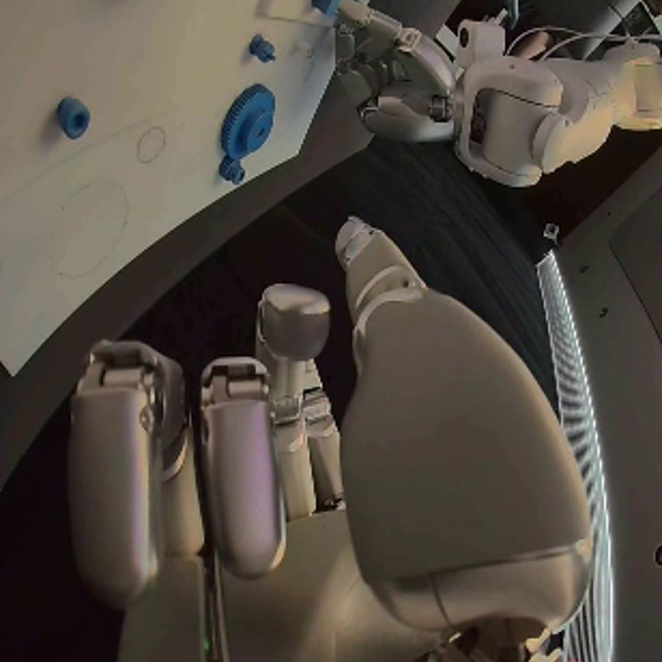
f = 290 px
### What's the z-distance of the gear at pixel 248,121 from the camera? Round it. Answer in a sentence.
That's 0.23m.

